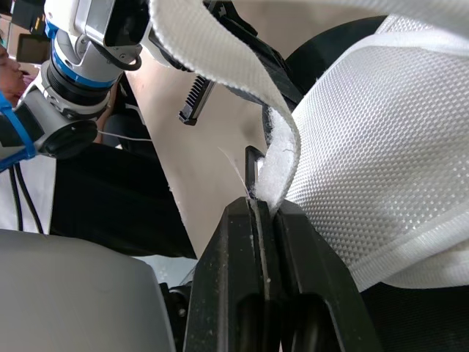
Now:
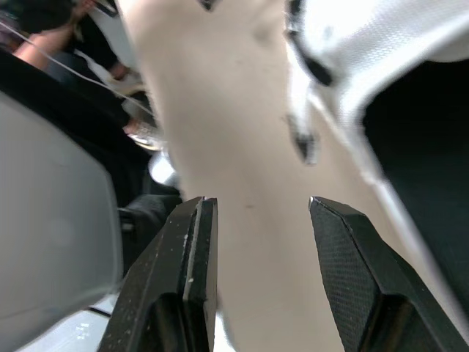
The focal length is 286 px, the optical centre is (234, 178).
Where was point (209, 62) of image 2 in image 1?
[210, 160]
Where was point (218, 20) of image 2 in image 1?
[210, 113]
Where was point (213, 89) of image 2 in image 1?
[219, 191]
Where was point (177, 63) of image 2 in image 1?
[186, 161]
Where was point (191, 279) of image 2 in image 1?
on the gripper
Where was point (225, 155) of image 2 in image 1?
hidden
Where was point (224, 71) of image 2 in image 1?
[224, 171]
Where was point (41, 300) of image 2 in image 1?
out of view
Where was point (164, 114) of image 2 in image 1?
[184, 215]
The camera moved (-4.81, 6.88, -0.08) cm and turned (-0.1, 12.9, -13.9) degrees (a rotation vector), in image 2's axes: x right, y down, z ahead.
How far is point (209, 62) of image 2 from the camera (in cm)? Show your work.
Match in image 1: (210, 160)
Lens distortion: small
With the camera's turn undone = (210, 160) rotated by (0.1, -12.9, 13.9) degrees = (149, 145)
Disparity in y = 145 − 62 = 83 px
Pixels from centre = 145 − 178 = -33 px
Depth = (focal length × move down − pixels from centre × move ahead) ÷ disparity = (286 × 6.88 − (-33) × (-0.08)) ÷ 83 = (1967.68 − 2.64) ÷ 83 = 1965.04 ÷ 83 = 23.7 cm
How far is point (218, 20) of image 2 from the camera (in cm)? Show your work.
Match in image 1: (210, 113)
Lens distortion: small
With the camera's turn undone = (210, 113) rotated by (0.1, -12.9, 13.9) degrees = (161, 98)
Disparity in y = 98 − 20 = 78 px
Pixels from centre = 98 − 178 = -80 px
Depth = (focal length × move down − pixels from centre × move ahead) ÷ disparity = (286 × 6.88 − (-80) × (-0.08)) ÷ 78 = (1967.68 − 6.4) ÷ 78 = 1961.28 ÷ 78 = 25.1 cm
